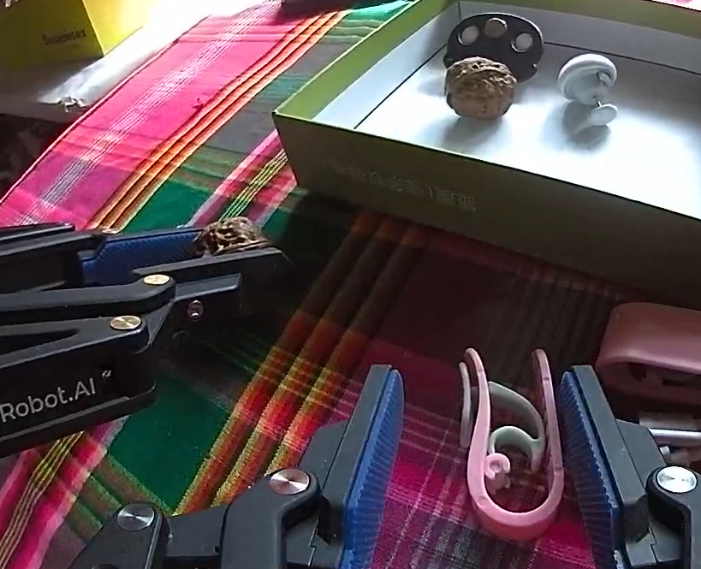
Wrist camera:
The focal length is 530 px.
Input: In three-dimensional space, how far apart are the point at x=160, y=235 and the point at x=522, y=565, in metres?
Output: Somewhere around 0.146 m.
Input: From where this photo was taken, how far away is the point at x=522, y=565, in metres?
Output: The camera is 0.108 m from the point at x=522, y=565.
Input: Let me know the depth of the point at x=353, y=557. In metres, please.
Output: I'd estimate 0.073 m.
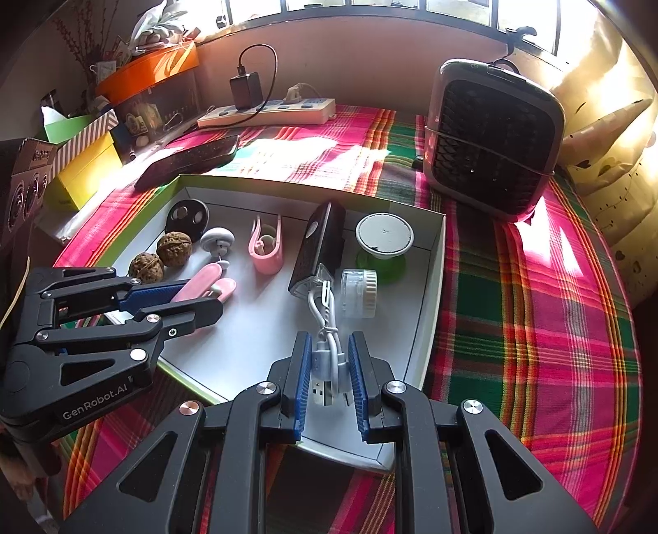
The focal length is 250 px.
Input: In three-dimensional space, how far apart are the point at x=278, y=407 and the point at x=237, y=392, in metres?
Output: Somewhere around 0.065 m.
Input: From where this photo was taken, how far away is the point at x=351, y=277, in metres?
Output: The camera is 0.133 m from the point at x=351, y=277.
Input: Let me know the depth of the point at x=290, y=203. In metres, please.
Output: I'd estimate 0.187 m.
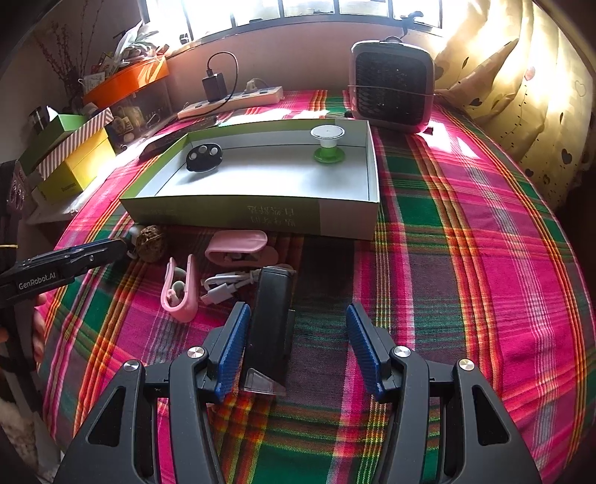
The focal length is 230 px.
Input: In three-dimensional space, how far apart are the point at x=326, y=430 and the point at x=169, y=102, in metres?
Output: Somewhere around 0.825 m.
Input: From where this photo was taken, how far away is the point at x=326, y=430, in metres?
Output: The camera is 0.089 m from the point at x=326, y=430.
Input: Let me know the depth of the point at x=306, y=99. In metres, please.
Output: I'd estimate 0.409 m.
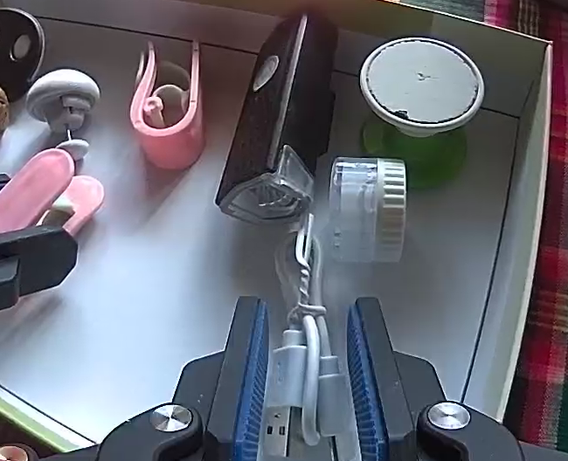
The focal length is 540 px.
Input: In three-dimensional space, how far apart are the point at x=38, y=35 and the point at x=208, y=327, in metres?
Output: Somewhere around 0.130 m.
Input: From where this photo was taken, how far away is the point at x=208, y=327, in metres?
Output: The camera is 0.142 m from the point at x=208, y=327.
Input: Let me know the depth of the point at x=183, y=142. In metres, please.
Output: I'd estimate 0.159 m.
